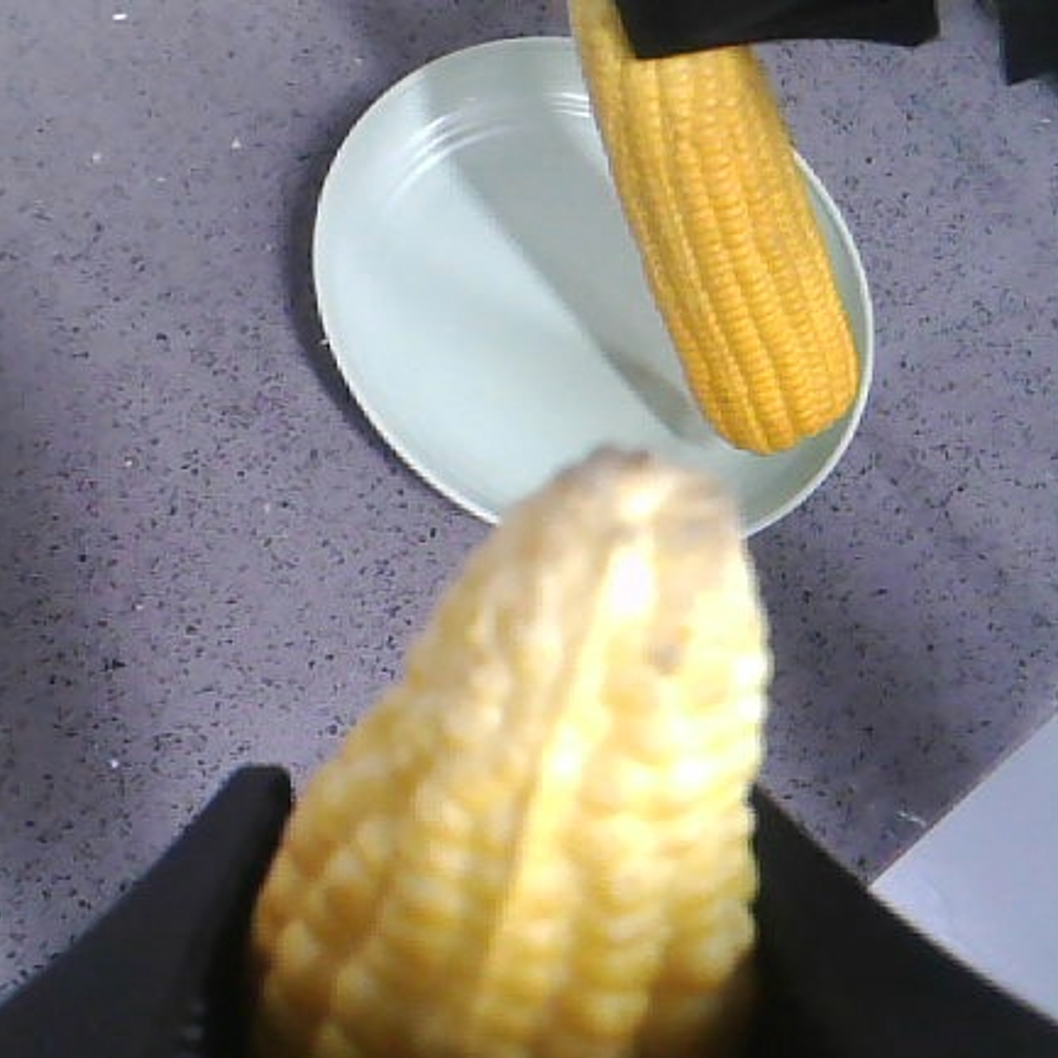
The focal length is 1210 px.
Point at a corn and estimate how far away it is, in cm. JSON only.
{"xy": [507, 927], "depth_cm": 8.2}
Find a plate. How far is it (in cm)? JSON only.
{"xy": [494, 331], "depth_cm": 41.7}
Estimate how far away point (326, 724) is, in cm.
36.7
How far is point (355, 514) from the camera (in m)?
0.391
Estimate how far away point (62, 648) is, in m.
0.357
